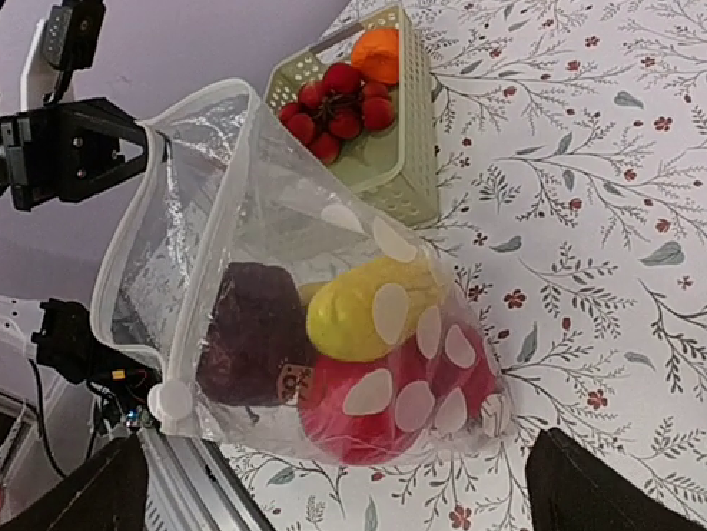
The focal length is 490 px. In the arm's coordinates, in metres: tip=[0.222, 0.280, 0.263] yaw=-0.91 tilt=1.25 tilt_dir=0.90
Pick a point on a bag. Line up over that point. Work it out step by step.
Bag: at (345, 382)
Spot straight below the gripper: (569, 509)
Error right in the image ≈ -0.056 m
Error up in the image ≈ 0.061 m
Image right, in the arm's axes = (cos(yaw), sin(yaw)) = (cos(-0.91), sin(-0.91)) = (0.614, -0.790)
Image up, in the arm's axes = (-sin(yaw), cos(yaw)) = (0.790, 0.614)
Move = error right × image right + error up × image up = -0.056 × (0.614, -0.790) + 0.061 × (0.790, 0.614) = (0.014, 0.082) m
New position = tip + move = (0.222, 0.280) + (0.014, 0.082) = (0.236, 0.362) m
Distance to move = √(0.014² + 0.082²) = 0.083 m
Lined up before moving (within 0.02 m)? 0.083 ≥ 0.02, so no
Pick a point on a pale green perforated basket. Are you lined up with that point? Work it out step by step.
Pale green perforated basket: at (382, 178)
Spot straight below the gripper: (569, 509)
Error right in the image ≈ -0.065 m
Error up in the image ≈ 0.262 m
Image right, in the arm's axes = (cos(yaw), sin(yaw)) = (cos(-0.91), sin(-0.91)) = (0.614, -0.790)
Image up, in the arm's axes = (-sin(yaw), cos(yaw)) = (0.790, 0.614)
Move = error right × image right + error up × image up = -0.065 × (0.614, -0.790) + 0.262 × (0.790, 0.614) = (0.167, 0.212) m
New position = tip + move = (0.222, 0.280) + (0.167, 0.212) = (0.389, 0.492) m
Distance to move = √(0.167² + 0.212²) = 0.270 m
Lined up (within 0.02 m)? 0.270 ≥ 0.02, so no
